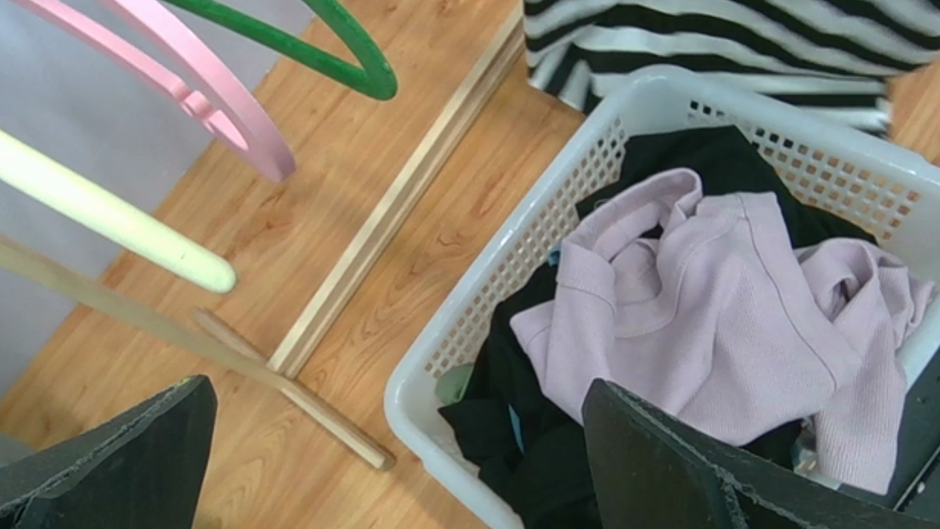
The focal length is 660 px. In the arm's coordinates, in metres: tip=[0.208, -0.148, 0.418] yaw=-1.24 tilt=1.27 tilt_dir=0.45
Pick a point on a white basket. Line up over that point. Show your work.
White basket: pixel (933, 217)
Going straight down, the gripper lands at: (563, 501)
Offset right in the image ≈ 0.238 m
Offset up in the image ≈ 0.172 m
Image right, in the arm's axes = (cos(yaw), sin(yaw)) = (cos(-1.24), sin(-1.24)) = (0.325, -0.946)
Image up, in the arm's axes = (-sin(yaw), cos(yaw)) = (0.946, 0.325)
Move = offset right × image right + offset up × image up = 0.238 × (0.325, -0.946) + 0.172 × (0.946, 0.325) = (0.240, -0.169) m
Goal = tip + move = (0.208, -0.148) + (0.240, -0.169) = (0.448, -0.317) m
Distance to move = √(0.240² + (-0.169)²) = 0.294 m
Lined up before moving (within 0.02 m)? 0.294 ≥ 0.02, so no
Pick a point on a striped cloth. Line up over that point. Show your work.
Striped cloth: pixel (797, 16)
Going straight down, the gripper lands at: (563, 501)
Offset right in the image ≈ 0.179 m
Offset up in the image ≈ 0.309 m
Image right, in the arm's axes = (cos(yaw), sin(yaw)) = (cos(-1.24), sin(-1.24)) = (0.325, -0.946)
Image up, in the arm's axes = (-sin(yaw), cos(yaw)) = (0.946, 0.325)
Move = offset right × image right + offset up × image up = 0.179 × (0.325, -0.946) + 0.309 × (0.946, 0.325) = (0.350, -0.069) m
Goal = tip + move = (0.208, -0.148) + (0.350, -0.069) = (0.558, -0.217) m
Distance to move = √(0.350² + (-0.069)²) = 0.357 m
Lined up before moving (within 0.02 m)? 0.357 ≥ 0.02, so no
